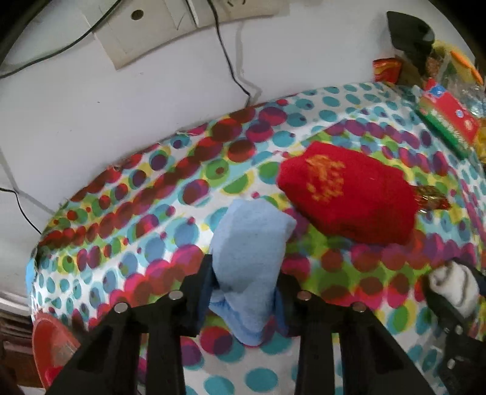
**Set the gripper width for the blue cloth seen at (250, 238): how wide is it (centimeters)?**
3.7

